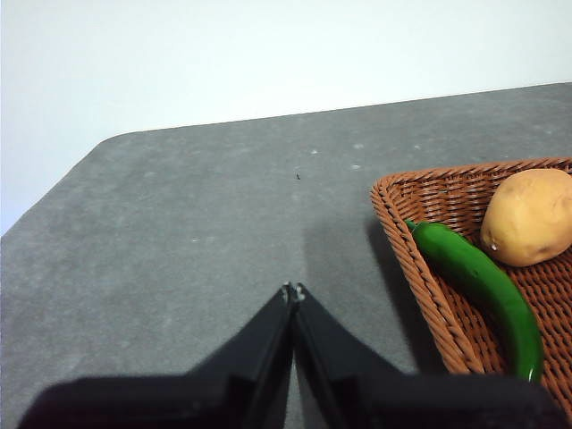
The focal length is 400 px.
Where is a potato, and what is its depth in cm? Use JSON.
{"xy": [529, 217], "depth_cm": 28.0}
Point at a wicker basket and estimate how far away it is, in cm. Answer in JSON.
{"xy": [407, 259], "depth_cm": 26.3}
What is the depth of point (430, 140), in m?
0.580
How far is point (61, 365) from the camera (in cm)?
28.8
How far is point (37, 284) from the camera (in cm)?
37.4
